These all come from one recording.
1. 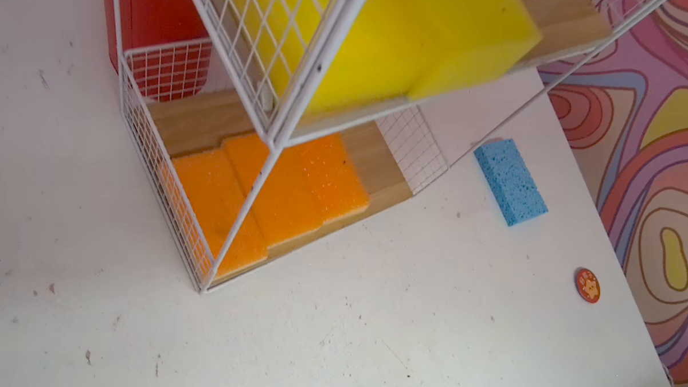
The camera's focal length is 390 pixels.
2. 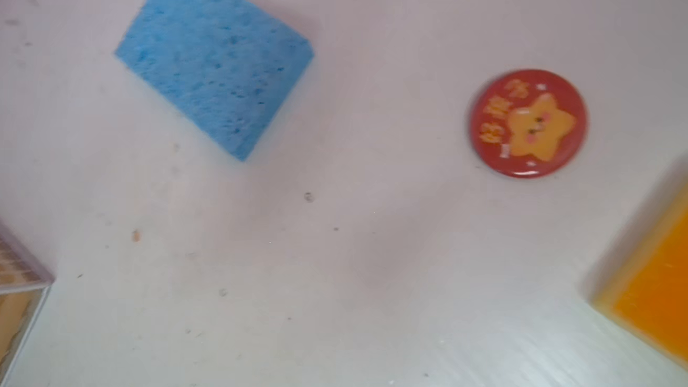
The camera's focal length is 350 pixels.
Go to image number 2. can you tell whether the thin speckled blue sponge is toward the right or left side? Left
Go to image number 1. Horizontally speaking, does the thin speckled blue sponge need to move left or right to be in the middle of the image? Left
